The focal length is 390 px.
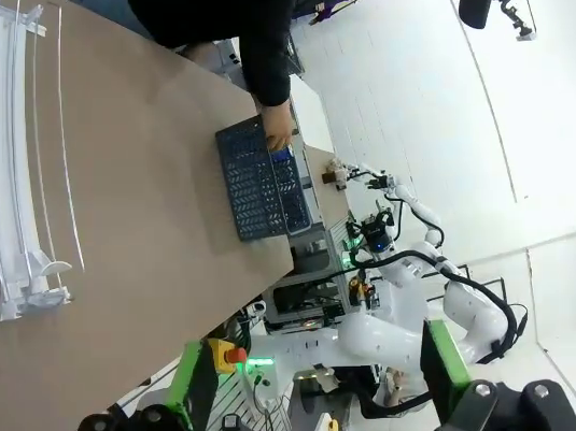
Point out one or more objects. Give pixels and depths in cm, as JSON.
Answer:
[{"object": "grey basket", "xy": [263, 183], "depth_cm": 88.0}]

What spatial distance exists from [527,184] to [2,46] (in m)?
3.84

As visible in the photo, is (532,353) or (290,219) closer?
(290,219)

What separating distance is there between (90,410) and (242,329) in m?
0.70

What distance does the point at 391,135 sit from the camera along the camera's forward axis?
357.4cm

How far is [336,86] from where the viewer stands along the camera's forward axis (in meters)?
3.68

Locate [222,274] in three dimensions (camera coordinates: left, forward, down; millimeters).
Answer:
(137, 800, 123)

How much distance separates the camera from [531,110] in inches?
122.00

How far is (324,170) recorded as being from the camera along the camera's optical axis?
9.378 feet

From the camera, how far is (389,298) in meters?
2.83

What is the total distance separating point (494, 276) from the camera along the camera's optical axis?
3.37m

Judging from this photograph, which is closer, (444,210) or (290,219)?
(290,219)

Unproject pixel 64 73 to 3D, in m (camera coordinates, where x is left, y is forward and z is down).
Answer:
(0.323, 0.473, -0.203)

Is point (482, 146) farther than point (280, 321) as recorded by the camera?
Yes

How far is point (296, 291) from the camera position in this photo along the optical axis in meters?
2.96

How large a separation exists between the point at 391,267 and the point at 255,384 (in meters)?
0.55

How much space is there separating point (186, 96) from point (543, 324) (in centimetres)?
392.6

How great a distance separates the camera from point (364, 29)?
3522mm
